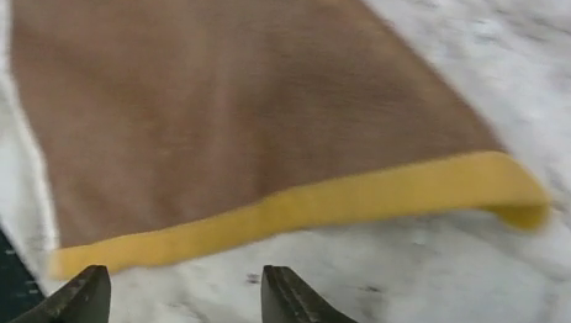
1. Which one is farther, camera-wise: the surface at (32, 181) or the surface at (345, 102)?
The surface at (32, 181)
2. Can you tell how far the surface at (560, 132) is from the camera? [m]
0.185 m
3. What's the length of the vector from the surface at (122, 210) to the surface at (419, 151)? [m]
0.132 m
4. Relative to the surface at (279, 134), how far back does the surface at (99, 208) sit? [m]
0.036 m
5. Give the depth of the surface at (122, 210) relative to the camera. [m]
0.231 m
